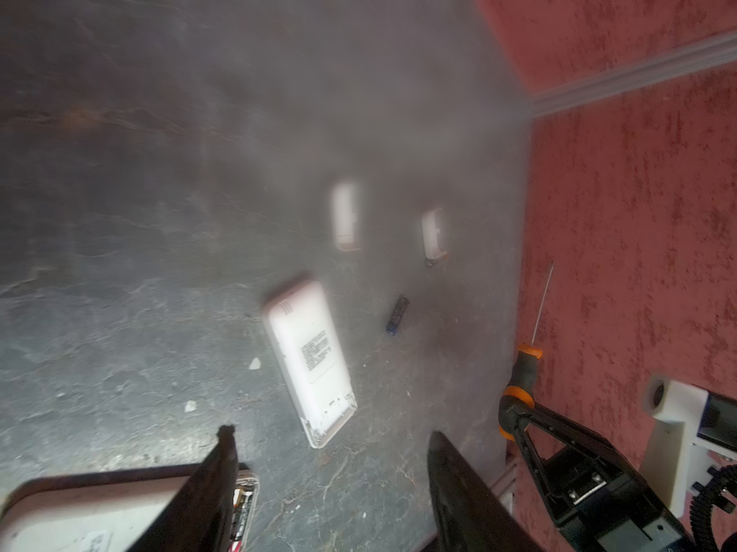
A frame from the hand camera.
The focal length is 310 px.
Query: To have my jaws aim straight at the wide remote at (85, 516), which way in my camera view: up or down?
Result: down
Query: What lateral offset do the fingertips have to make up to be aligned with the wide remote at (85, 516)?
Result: left by 4.7 inches
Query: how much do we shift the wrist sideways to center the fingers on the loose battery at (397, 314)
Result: right by 2.9 inches
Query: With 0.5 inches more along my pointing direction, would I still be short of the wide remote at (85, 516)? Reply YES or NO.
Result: YES
